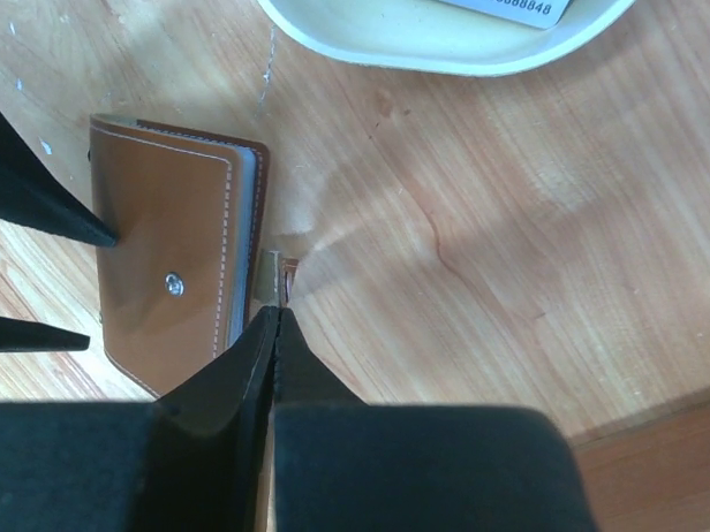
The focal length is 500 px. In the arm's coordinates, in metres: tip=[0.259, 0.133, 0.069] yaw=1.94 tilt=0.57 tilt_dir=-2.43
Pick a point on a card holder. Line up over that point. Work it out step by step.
Card holder: pixel (180, 177)
Going straight down, the gripper lands at: (310, 259)
Error right in the picture ≈ -0.038 m
Error up in the picture ≈ 0.037 m
Picture right, in the arm's axes = (cos(yaw), sin(yaw)) = (cos(1.94), sin(1.94)) = (-0.361, 0.933)
Picture up, in the arm's axes = (-sin(yaw), cos(yaw)) = (-0.933, -0.361)
Move = error right × picture right + error up × picture up = -0.038 × (-0.361, 0.933) + 0.037 × (-0.933, -0.361) = (-0.021, -0.049) m
New position = tip + move = (0.259, 0.133) + (-0.021, -0.049) = (0.238, 0.084) m
Length of the move = √((-0.021)² + (-0.049)²) = 0.053 m
Lined up to begin with (within 0.02 m)? 0.053 ≥ 0.02, so no
